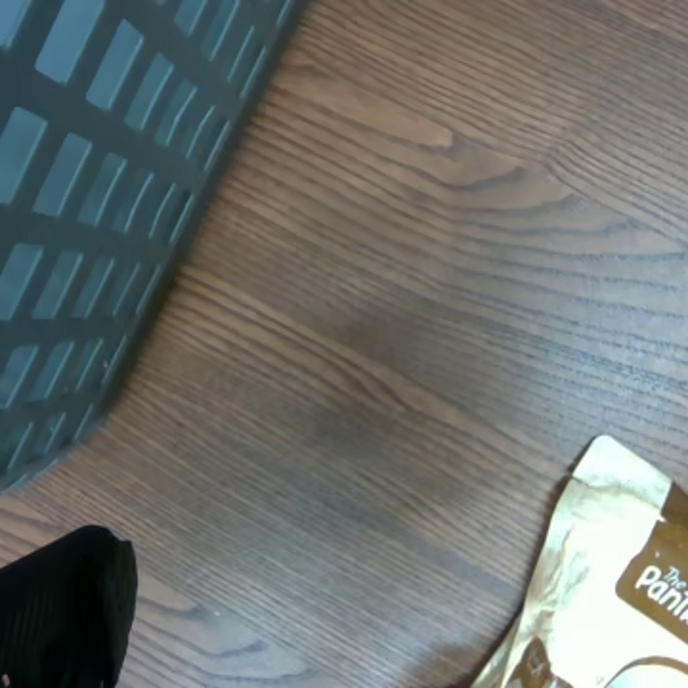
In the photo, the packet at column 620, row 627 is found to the right of the gripper.
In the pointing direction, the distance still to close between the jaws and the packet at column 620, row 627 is 0.135 m.
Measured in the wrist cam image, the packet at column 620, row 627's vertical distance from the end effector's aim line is 0.178 m down.
